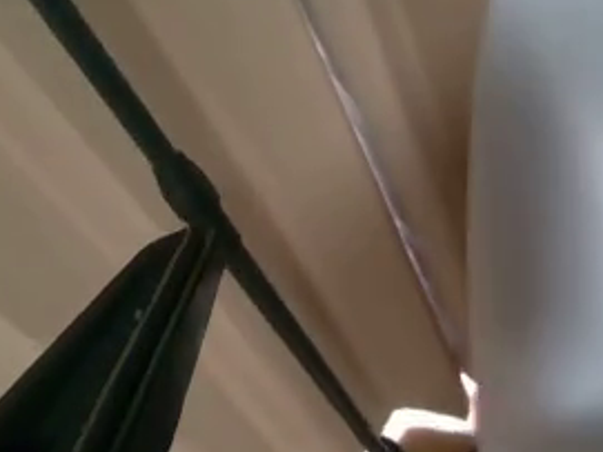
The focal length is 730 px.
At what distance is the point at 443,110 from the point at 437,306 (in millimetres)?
298

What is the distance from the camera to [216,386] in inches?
36.56

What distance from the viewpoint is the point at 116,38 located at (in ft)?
2.051

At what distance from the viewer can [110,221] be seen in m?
0.684

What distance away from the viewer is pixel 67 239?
2.303 feet

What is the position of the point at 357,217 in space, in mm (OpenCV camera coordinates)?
(61, -10, 778)

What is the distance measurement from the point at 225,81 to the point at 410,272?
0.330 metres

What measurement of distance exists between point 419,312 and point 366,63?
38.0 cm

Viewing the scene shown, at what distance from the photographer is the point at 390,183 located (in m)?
0.756

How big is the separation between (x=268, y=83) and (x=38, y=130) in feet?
0.606

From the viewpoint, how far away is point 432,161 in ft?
2.465

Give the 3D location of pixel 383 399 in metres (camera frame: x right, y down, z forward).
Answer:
(0.127, 0.265, 1.099)

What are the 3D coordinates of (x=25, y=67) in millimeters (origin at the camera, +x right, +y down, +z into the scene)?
(-193, -112, 569)

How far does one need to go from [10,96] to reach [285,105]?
0.217m

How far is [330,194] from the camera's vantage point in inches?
29.65

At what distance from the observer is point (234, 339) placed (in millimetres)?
867

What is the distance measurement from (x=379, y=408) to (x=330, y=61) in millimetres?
648

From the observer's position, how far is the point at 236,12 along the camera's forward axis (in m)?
0.602
